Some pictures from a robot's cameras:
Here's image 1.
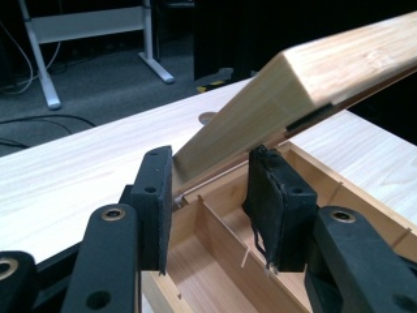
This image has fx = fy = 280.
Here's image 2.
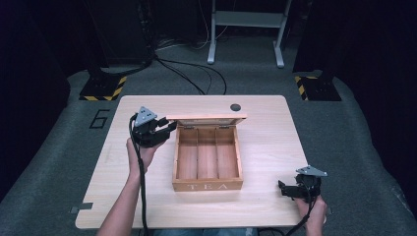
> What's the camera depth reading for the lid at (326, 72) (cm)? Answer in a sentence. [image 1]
The camera depth at the lid at (326, 72) is 6.3 cm.
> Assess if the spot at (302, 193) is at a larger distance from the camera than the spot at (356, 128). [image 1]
No
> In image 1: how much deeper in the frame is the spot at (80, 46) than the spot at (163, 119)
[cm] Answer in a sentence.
How much farther the spot at (80, 46) is than the spot at (163, 119) from the camera: 163.2 cm.
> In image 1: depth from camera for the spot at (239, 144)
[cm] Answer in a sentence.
Seen from the camera, the spot at (239, 144) lies at a depth of 8.3 cm.
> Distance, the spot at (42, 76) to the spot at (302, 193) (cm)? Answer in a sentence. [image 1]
The estimated distance from the spot at (302, 193) to the spot at (42, 76) is 202.0 cm.
